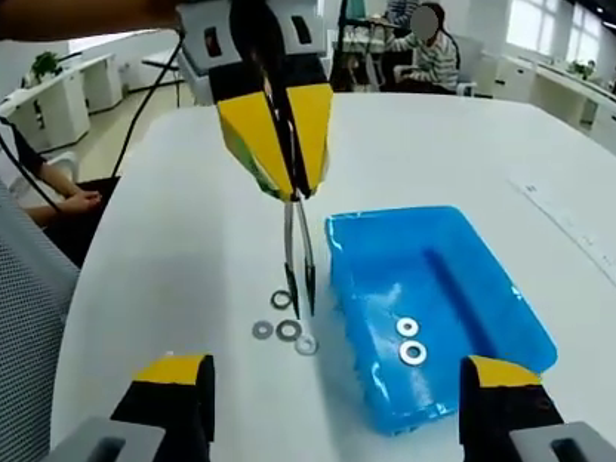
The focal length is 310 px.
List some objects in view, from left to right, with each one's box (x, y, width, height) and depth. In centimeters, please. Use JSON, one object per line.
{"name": "metal washer", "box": [252, 320, 22, 21], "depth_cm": 22.2}
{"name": "metal washer", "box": [270, 289, 23, 22], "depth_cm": 24.6}
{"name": "metal washer", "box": [295, 335, 23, 20], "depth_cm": 21.5}
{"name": "blue plastic tray", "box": [326, 207, 231, 227], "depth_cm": 28.3}
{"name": "metal washer", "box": [395, 317, 24, 21], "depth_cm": 22.8}
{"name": "gray mesh chair", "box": [453, 36, 30, 60], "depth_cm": 198.8}

